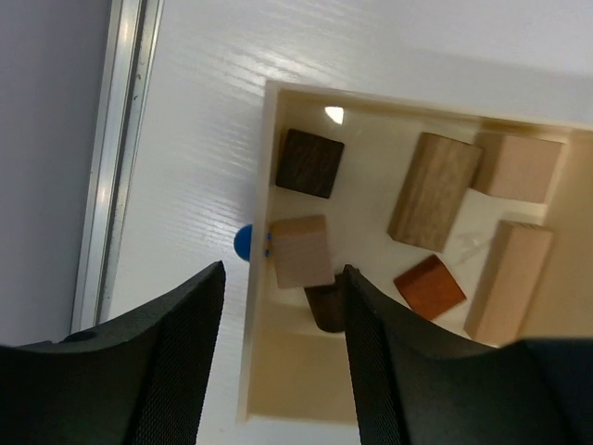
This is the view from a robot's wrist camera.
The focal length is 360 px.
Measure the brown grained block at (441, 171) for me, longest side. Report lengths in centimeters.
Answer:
Around 5.7 cm, longest side.
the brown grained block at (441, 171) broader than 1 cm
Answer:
Yes.
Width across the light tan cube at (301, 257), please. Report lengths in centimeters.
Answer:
It's about 2.8 cm across.
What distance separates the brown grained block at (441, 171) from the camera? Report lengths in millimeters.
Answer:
It's about 183 mm away.
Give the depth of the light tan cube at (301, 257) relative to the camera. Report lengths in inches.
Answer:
Around 7.3 in.
